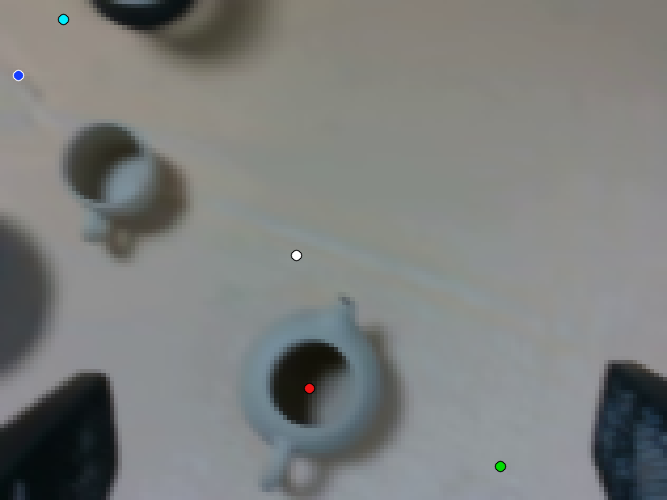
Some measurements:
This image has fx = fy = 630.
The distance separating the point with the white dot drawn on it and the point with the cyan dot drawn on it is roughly 228 mm.
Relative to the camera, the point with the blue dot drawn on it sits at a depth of 433 mm.
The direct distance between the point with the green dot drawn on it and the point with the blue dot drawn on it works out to 419 mm.
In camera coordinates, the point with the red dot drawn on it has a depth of 415 mm.
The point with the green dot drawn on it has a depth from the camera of 430 mm.
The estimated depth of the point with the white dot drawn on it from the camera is 436 mm.
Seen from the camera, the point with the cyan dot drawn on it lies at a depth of 442 mm.
